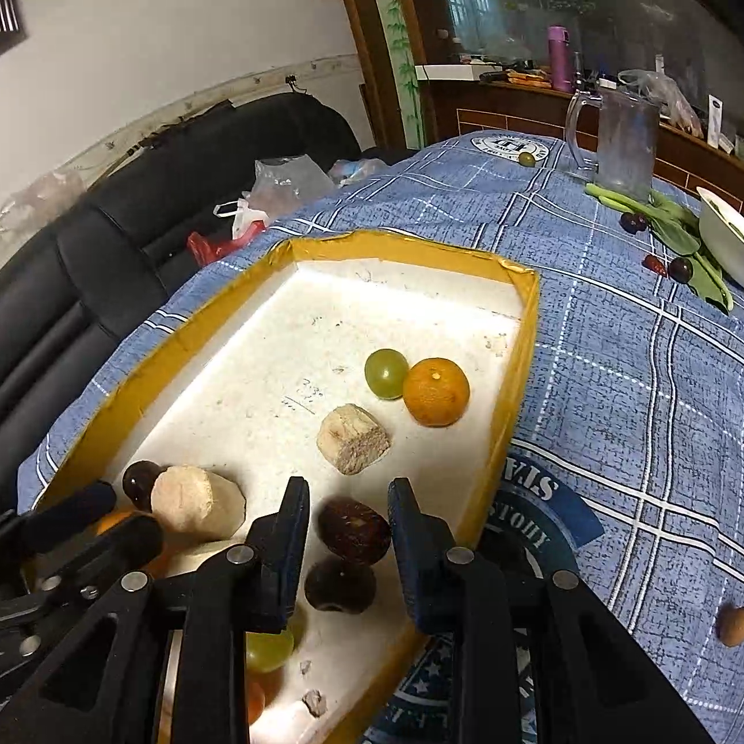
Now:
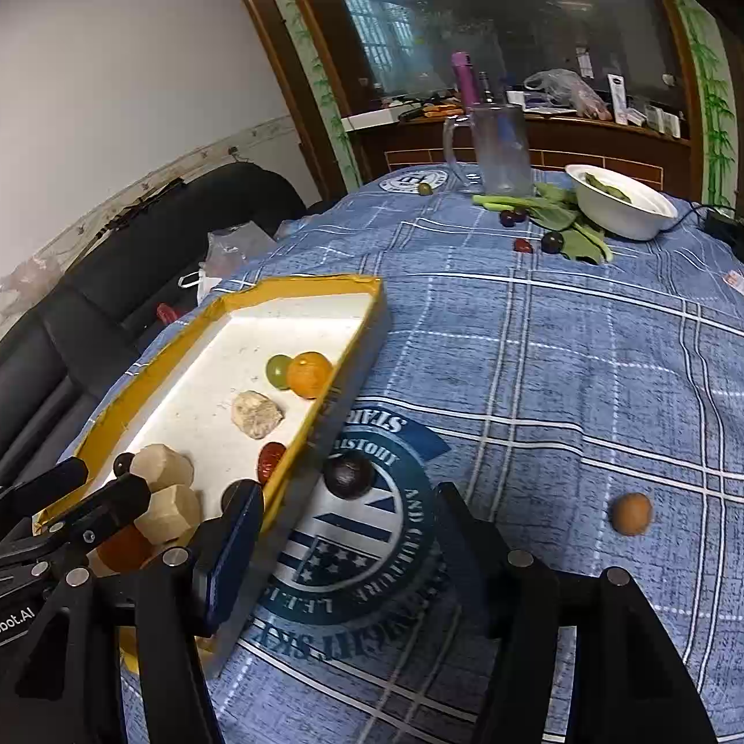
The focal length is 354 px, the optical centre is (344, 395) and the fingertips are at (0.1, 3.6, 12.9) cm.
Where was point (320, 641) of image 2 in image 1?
out of view
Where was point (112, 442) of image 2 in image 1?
[122, 433]
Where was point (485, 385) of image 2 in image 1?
[642, 451]
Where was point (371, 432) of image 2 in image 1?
[517, 496]
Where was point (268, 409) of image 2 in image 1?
[375, 437]
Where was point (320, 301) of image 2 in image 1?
[436, 276]
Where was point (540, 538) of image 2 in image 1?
[673, 652]
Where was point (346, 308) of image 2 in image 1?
[472, 294]
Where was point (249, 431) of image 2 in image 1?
[343, 466]
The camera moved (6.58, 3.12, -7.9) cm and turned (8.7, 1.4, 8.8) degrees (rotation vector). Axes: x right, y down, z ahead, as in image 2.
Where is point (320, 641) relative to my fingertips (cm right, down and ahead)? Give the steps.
Match in image 1: out of view, so can't triangulate
Estimated depth ≈ 13.8 cm
Right of the camera ≈ -1.1 cm
Down from the camera ≈ 11.7 cm
Offset = (right, down, depth) − fingertips = (-1.1, 11.7, 13.8) − (0.1, 3.6, 12.9) = (-1.2, 8.1, 0.9) cm
Between the fingers? no
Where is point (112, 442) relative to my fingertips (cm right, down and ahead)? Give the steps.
Match in image 1: (122, 433)
Lens distortion: noticeable, but triangulation still works here
Corrected for the turn = (122, 433) rotated by (-8.7, -1.4, -8.8) degrees = (115, 526)
Parallax in y = 526 − 442 = 84 px
Pixels from centre = 526 − 395 = 131 px
Depth = (focal length × move down − pixels from centre × move ahead) ÷ parallax = (354 × 3.12 − 131 × (-7.9)) ÷ 84 = (1104.48 − (-1034.9)) ÷ 84 = 2139.38 ÷ 84 = 25.5 cm
Right of the camera ≈ -20.0 cm
Down from the camera ≈ 4.0 cm
Offset = (right, down, depth) − fingertips = (-20.0, 4.0, 25.5) − (0.1, 3.6, 12.9) = (-20.1, 0.4, 12.6) cm
Between the fingers? no
